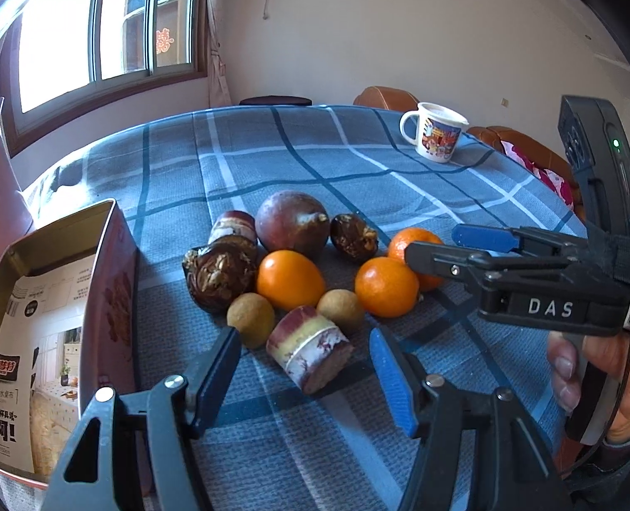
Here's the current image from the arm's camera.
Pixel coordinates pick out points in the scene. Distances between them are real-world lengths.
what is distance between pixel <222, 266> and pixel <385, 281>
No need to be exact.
I'd say 9 cm.
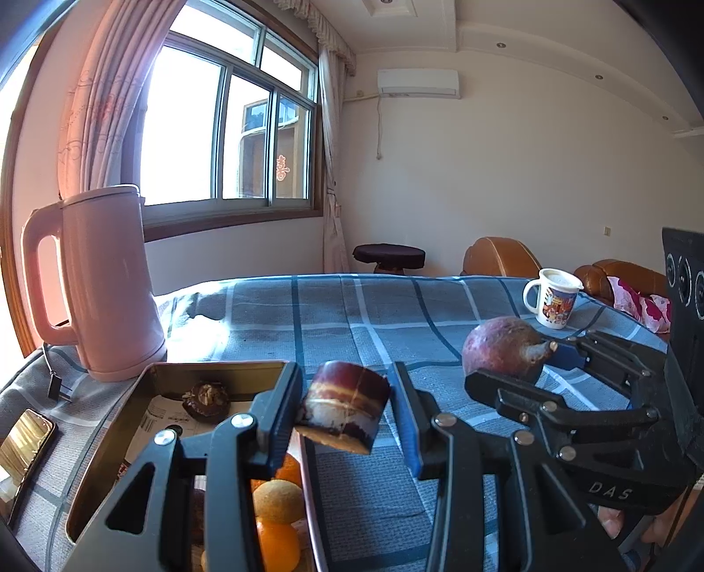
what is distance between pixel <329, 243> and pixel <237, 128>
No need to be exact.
I'd say 134 cm.
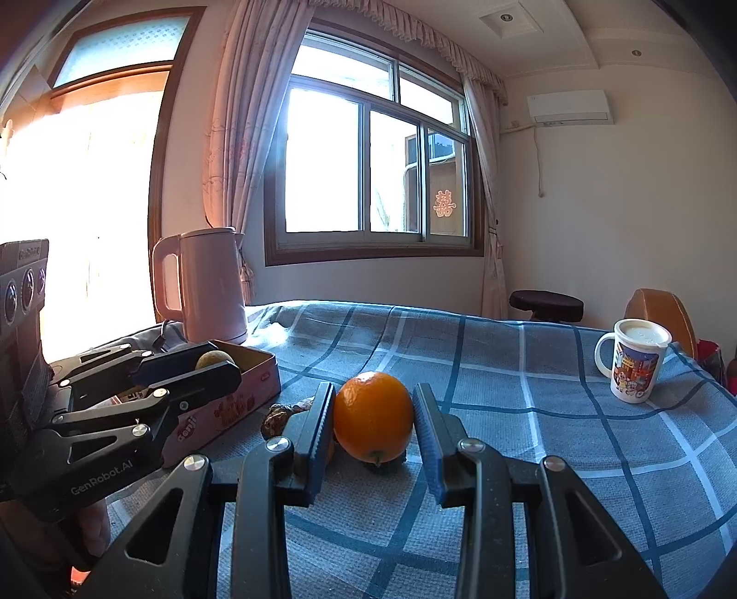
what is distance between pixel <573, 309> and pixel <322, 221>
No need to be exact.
I'd say 173 cm.
